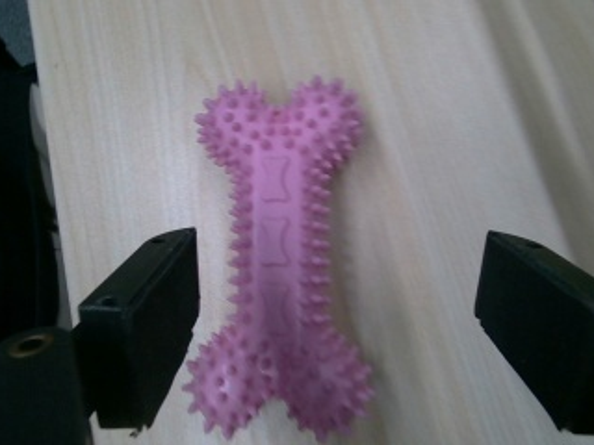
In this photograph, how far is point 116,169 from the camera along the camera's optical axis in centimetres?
17.0

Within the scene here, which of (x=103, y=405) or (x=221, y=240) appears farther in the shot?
(x=221, y=240)

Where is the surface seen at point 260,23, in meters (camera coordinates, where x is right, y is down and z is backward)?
(-0.016, -0.087, -0.176)

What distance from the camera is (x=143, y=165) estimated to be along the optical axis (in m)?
0.17

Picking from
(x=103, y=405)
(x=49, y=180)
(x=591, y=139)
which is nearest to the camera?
(x=103, y=405)

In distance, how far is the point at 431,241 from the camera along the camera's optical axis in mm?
149

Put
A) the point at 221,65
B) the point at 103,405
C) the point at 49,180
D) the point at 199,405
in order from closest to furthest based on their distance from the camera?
1. the point at 103,405
2. the point at 199,405
3. the point at 221,65
4. the point at 49,180

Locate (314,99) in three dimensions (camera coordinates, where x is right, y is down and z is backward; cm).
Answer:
(0.6, -4.1, -13.5)

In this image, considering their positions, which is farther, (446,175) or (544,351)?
(446,175)

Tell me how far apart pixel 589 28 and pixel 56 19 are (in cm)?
23.1

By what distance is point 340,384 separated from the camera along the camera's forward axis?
0.12 metres

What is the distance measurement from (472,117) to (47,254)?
0.780 ft

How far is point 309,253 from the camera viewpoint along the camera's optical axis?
0.13m

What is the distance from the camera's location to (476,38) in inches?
6.41

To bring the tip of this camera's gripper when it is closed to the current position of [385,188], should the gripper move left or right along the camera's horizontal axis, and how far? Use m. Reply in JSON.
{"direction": "right", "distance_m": 0.025}

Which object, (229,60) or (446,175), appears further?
(229,60)

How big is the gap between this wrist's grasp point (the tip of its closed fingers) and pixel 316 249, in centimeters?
1.9

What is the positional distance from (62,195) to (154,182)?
4.1 centimetres

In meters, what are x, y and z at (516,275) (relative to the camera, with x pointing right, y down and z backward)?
(0.046, 0.011, -0.083)

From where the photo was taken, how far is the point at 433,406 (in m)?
0.14

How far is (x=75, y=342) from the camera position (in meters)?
0.06

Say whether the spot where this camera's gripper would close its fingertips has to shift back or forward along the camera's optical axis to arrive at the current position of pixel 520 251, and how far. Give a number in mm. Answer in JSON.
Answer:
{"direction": "back", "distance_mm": 29}

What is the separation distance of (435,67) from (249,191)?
0.09 meters

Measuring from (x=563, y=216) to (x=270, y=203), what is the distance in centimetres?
10.7

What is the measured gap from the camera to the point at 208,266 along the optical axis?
0.516 feet

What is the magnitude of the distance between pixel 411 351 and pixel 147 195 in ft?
0.39

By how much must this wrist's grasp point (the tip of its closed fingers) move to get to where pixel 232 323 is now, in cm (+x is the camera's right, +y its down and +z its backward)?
(-2.9, 2.6, -1.5)
